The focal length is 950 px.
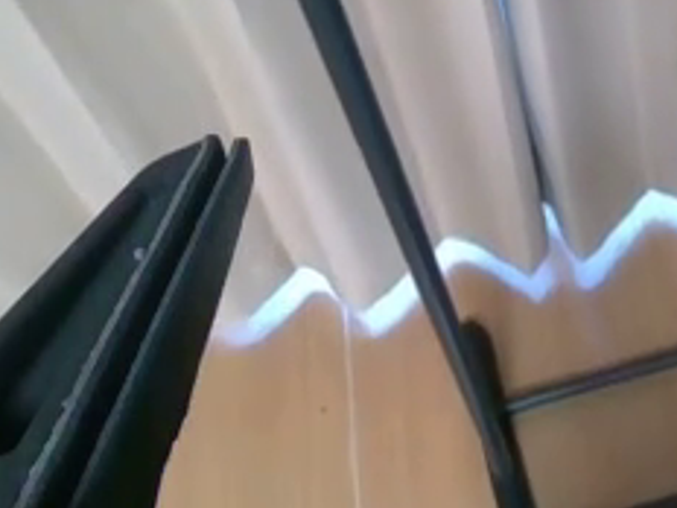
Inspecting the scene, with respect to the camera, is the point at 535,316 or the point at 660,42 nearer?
the point at 660,42

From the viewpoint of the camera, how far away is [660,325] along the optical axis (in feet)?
3.534

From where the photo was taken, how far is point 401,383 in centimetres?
115.0

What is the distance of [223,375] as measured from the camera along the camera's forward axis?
1239mm

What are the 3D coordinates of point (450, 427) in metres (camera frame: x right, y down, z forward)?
(0.132, 0.200, 1.101)

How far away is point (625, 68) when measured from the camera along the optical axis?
0.851 m

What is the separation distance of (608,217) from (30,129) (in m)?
0.597

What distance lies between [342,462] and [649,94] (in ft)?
1.798

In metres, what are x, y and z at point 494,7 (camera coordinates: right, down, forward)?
(0.126, -0.200, 0.750)

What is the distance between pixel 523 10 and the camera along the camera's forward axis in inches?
30.27

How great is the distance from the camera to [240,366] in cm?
123.8

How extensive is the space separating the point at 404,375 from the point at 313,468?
0.487ft

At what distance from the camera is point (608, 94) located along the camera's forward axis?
87.8 cm

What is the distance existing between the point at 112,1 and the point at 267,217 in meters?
0.316

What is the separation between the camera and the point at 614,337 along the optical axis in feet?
3.575

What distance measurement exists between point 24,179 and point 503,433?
0.567 meters

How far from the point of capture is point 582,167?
949 mm

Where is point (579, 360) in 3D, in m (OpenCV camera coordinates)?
(0.282, 0.125, 1.090)

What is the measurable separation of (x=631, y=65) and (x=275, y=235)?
1.388 feet
